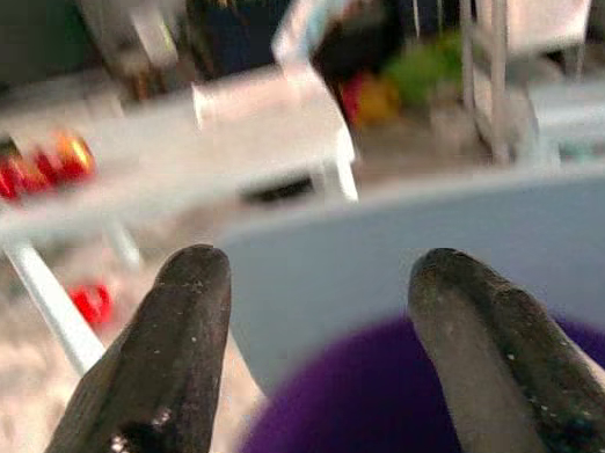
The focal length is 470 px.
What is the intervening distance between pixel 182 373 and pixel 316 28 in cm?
138.1

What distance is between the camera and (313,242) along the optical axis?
360 mm

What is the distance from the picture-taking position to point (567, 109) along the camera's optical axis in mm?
1037

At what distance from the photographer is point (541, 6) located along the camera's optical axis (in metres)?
1.139

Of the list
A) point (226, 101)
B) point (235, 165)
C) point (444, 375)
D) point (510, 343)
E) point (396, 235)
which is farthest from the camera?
point (226, 101)

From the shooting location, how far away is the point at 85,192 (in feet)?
2.843

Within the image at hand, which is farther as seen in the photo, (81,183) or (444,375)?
(81,183)

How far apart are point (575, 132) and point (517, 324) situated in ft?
3.582

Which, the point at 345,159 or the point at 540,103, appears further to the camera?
the point at 540,103

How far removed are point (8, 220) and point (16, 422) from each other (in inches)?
18.65

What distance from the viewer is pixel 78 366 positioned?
99.5 centimetres

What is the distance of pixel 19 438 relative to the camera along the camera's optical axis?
97.3 cm

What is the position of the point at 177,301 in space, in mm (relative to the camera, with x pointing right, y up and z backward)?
(-20, -12, -73)

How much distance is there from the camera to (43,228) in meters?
0.819

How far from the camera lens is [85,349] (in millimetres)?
981

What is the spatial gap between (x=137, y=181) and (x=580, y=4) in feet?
3.617

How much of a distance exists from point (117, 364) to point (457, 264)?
0.202 feet

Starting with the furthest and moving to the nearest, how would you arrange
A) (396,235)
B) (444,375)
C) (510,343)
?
(396,235) > (444,375) > (510,343)

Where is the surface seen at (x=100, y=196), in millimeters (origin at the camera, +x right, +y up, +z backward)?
(-370, 56, -848)

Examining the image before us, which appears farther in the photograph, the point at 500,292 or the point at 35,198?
the point at 35,198

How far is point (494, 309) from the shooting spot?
73 mm

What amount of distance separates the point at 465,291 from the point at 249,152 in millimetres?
806

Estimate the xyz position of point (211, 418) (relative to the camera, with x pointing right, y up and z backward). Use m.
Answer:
(-0.016, -0.033, -0.080)
